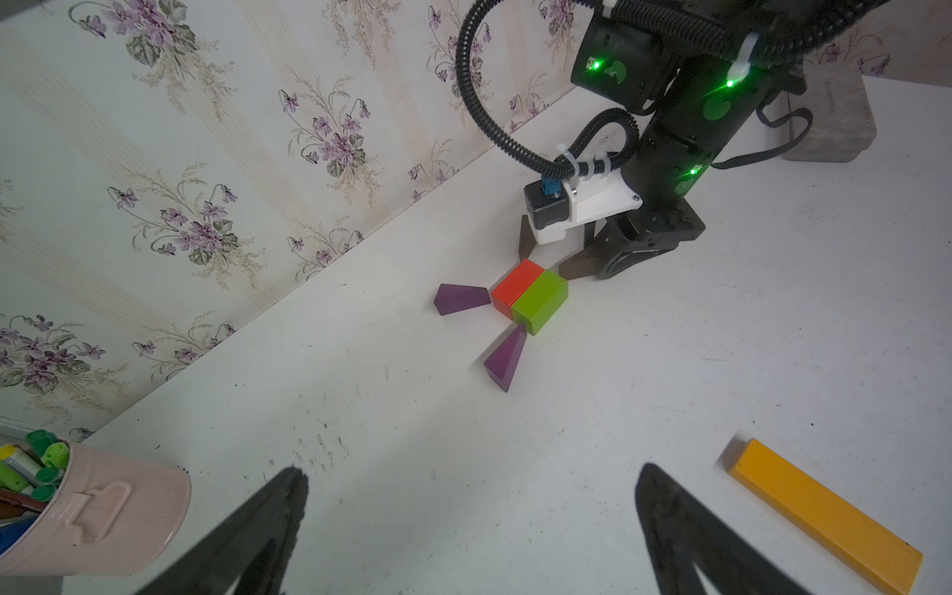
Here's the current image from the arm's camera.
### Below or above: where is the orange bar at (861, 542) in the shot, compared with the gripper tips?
Below.

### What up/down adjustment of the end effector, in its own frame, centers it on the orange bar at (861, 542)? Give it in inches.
Down 5.4 in.

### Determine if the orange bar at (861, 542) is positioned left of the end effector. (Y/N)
N.

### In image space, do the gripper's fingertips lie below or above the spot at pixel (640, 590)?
Above.

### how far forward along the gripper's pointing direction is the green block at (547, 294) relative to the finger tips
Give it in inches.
9.9 in.

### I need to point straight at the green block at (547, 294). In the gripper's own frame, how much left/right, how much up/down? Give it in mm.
Right 81 mm and down 72 mm.

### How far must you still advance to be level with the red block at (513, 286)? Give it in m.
0.269 m.

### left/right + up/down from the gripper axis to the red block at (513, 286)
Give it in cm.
Right 4.8 cm and down 7.2 cm.

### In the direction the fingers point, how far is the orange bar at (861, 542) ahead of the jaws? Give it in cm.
5.8 cm.

